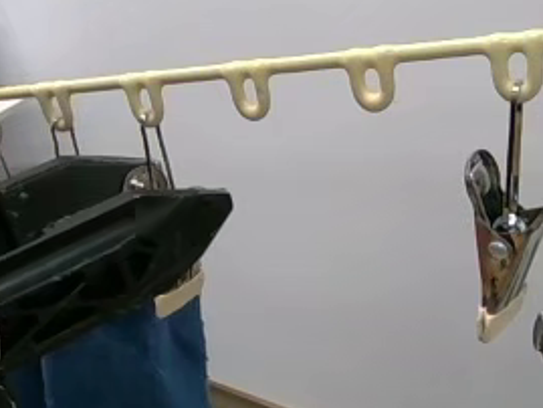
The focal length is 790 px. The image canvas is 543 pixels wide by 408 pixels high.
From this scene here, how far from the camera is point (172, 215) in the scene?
188mm

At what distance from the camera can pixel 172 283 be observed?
0.639 ft

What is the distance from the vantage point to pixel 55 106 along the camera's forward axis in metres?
0.23

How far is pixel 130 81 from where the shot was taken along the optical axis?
21.0 centimetres
